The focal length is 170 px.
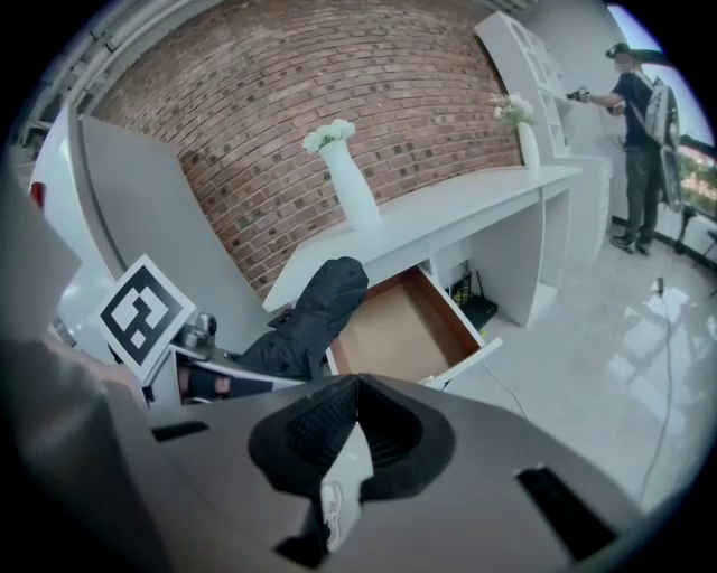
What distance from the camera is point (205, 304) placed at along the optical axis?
43.1 cm

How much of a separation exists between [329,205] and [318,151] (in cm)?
39.3

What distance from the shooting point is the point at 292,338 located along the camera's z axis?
0.152m

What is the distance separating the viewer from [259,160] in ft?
1.915

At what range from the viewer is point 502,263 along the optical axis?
26.58 inches

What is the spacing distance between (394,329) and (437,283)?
0.164 metres

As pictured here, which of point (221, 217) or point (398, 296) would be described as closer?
point (398, 296)

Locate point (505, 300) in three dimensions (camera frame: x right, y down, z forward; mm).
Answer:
(785, 64, 745)

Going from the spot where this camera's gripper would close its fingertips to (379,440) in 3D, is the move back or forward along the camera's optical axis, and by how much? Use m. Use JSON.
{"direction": "back", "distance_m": 0.026}

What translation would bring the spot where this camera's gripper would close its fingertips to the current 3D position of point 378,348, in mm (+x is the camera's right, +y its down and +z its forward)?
(54, 103, 316)

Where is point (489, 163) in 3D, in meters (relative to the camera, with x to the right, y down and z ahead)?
(0.864, -0.835, 0.814)

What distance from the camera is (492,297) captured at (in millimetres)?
841

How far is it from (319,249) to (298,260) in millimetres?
70

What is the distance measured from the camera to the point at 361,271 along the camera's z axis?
0.690ft

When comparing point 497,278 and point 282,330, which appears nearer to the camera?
point 282,330

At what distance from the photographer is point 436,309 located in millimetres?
422

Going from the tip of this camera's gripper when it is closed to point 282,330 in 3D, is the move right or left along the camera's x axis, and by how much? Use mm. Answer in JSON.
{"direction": "left", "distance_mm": 69}

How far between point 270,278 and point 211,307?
387mm

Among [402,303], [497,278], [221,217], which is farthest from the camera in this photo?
[497,278]

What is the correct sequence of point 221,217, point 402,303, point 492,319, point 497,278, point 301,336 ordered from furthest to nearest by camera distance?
point 492,319
point 497,278
point 221,217
point 402,303
point 301,336

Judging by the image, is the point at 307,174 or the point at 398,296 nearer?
the point at 398,296

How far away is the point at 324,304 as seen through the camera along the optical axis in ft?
0.571

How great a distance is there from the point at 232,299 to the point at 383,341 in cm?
59.5

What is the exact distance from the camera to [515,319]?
0.714 meters

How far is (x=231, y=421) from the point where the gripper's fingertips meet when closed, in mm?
76

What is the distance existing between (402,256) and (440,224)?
103mm

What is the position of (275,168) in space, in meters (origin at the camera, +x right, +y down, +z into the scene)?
(-0.379, -0.539, 0.618)
